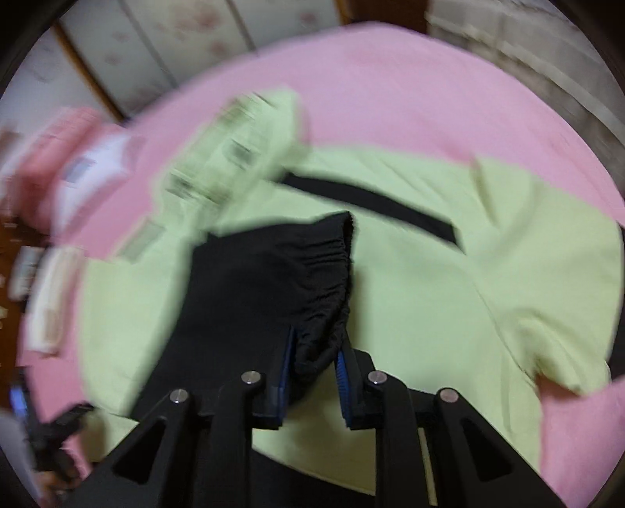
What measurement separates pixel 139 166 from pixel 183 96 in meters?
0.63

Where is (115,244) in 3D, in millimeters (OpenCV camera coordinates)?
(-387, -49, 351)

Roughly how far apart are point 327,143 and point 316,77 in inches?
12.30

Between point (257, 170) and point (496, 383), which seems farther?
point (257, 170)

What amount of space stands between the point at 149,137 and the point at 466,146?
0.95m

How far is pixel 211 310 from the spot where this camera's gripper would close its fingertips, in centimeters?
8.1

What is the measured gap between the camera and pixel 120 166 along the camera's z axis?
53.0 cm

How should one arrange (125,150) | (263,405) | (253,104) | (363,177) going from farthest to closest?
(125,150), (253,104), (363,177), (263,405)

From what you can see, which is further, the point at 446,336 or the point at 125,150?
the point at 125,150

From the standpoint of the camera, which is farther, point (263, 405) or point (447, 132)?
point (447, 132)

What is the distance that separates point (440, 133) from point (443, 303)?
8.75 inches

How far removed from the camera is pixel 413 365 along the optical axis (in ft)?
0.48

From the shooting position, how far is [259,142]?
27.5 cm

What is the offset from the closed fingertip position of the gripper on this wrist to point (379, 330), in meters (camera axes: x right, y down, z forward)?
(0.048, 0.009, 0.039)

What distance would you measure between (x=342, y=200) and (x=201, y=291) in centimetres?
15.2

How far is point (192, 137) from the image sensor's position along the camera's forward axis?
1.487ft

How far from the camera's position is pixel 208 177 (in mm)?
289

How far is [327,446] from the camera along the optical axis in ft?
0.44

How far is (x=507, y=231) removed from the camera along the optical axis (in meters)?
0.15

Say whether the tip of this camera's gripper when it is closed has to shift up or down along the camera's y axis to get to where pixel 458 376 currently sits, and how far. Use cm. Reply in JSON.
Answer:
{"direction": "down", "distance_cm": 3.8}

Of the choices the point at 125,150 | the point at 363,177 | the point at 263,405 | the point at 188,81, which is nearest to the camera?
the point at 263,405

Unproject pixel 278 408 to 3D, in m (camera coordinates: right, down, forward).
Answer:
(-0.011, 0.043, 0.065)

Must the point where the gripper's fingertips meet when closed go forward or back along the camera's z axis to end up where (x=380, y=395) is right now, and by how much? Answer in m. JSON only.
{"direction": "back", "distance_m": 0.062}

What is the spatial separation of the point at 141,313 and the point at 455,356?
1.051 feet

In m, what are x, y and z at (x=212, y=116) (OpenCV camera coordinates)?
(-0.254, -0.386, 0.480)

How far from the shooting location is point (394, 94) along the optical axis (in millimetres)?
305

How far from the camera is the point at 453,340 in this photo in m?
0.14
